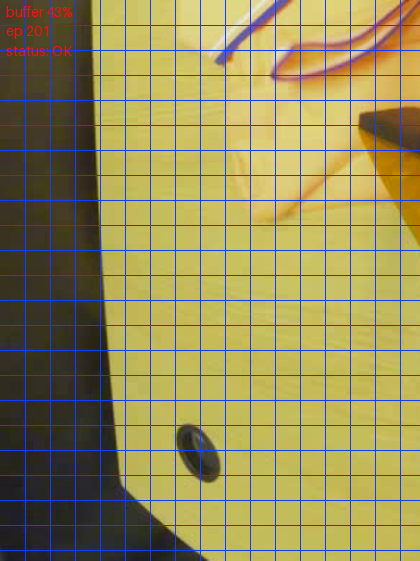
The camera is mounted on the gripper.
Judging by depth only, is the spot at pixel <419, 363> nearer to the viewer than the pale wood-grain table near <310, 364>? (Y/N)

Y

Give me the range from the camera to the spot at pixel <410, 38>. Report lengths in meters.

0.156 meters

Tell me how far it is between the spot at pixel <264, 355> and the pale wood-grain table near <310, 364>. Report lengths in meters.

0.037 meters

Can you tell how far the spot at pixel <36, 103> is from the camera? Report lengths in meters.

0.361 meters

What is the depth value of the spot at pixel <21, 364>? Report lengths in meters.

0.426 meters

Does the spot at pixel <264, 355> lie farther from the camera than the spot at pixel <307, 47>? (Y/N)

Y

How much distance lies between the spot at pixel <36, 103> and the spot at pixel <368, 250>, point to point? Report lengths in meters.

0.329 meters

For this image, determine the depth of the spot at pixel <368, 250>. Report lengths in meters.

0.207 meters

